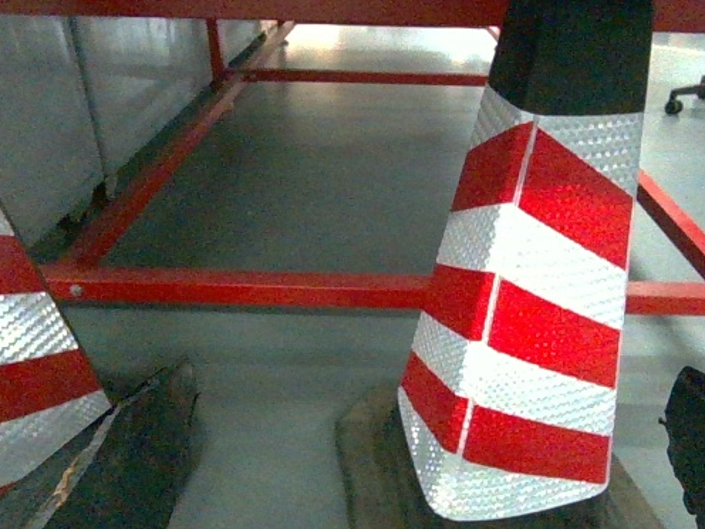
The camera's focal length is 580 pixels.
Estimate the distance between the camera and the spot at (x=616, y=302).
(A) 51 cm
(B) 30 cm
A
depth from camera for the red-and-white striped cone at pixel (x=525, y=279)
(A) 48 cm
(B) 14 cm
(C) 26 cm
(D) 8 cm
A
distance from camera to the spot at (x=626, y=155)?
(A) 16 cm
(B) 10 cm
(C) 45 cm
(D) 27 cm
C
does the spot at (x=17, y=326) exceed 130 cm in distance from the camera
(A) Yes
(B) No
B
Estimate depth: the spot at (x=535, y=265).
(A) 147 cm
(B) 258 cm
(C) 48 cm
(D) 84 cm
C
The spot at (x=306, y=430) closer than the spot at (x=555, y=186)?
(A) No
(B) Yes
A
